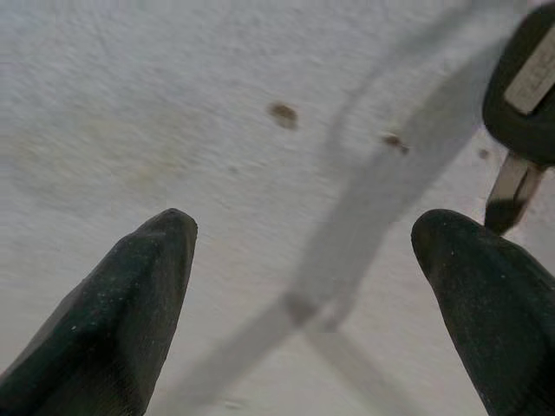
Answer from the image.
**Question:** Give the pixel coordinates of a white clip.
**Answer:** There isn't a white clip in this view.

**Question:** The point at (512, 287) — depth? A rough figure will do.
**Answer:** Maybe 6 centimeters.

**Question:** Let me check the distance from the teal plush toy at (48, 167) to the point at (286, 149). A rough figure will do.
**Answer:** No teal plush toy in view, so I can't say.

